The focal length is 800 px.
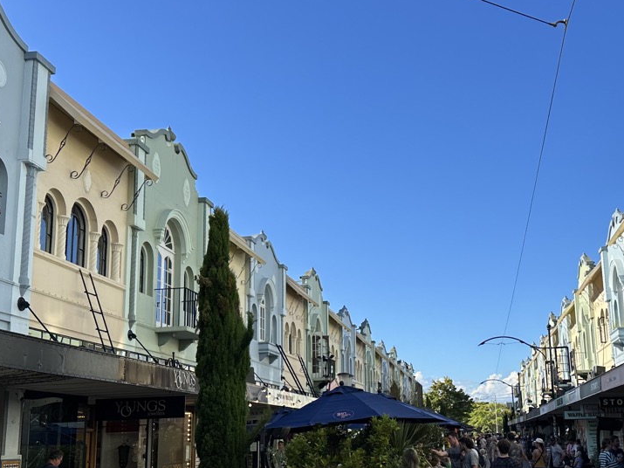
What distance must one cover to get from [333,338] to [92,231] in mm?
31135

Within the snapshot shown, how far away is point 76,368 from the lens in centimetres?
1123

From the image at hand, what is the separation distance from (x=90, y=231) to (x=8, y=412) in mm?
4944

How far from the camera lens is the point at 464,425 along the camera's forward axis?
19982 mm

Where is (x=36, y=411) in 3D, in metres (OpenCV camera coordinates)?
(-4.93, 3.20, 14.66)

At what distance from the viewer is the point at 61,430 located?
15.6 meters

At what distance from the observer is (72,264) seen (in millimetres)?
16296

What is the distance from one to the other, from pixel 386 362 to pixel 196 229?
2159 inches

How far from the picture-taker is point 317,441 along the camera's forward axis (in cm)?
1107

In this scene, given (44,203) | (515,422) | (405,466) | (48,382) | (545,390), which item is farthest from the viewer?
(515,422)

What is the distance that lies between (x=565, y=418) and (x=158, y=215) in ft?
79.9

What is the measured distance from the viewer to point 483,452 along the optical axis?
3766cm

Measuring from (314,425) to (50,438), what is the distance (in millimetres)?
5931

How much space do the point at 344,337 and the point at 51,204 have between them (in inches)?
1439

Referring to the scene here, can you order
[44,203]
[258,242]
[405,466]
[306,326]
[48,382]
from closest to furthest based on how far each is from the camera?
[405,466]
[48,382]
[44,203]
[258,242]
[306,326]

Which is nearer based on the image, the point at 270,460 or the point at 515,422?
the point at 270,460

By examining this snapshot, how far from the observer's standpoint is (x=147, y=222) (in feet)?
64.8

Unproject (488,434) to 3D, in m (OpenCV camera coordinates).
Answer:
(12.63, 14.36, 56.09)

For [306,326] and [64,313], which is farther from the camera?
[306,326]

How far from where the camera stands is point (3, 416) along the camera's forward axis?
13223 millimetres

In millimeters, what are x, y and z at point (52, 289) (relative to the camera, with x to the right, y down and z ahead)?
(-4895, 1068, 15596)

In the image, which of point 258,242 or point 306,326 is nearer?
point 258,242

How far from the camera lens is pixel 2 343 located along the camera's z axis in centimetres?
944
